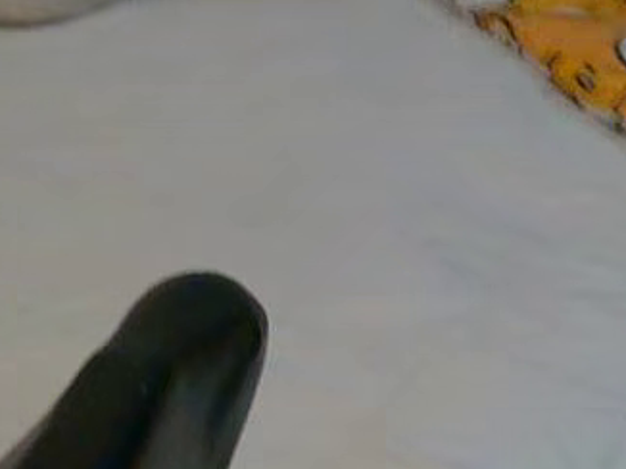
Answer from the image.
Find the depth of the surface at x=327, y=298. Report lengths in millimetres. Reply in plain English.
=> It's 446mm away.
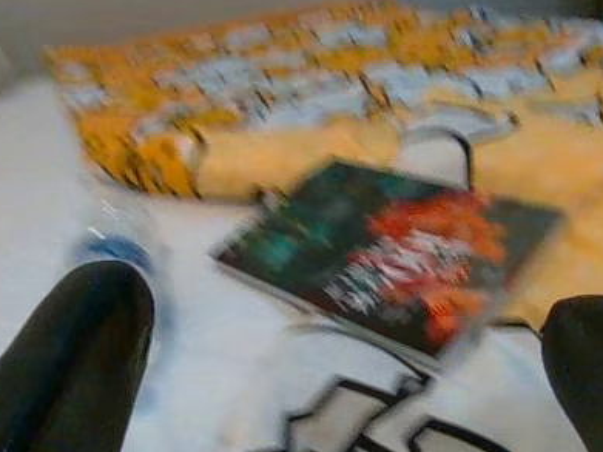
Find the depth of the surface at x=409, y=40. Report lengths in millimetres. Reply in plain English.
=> It's 1049mm away.
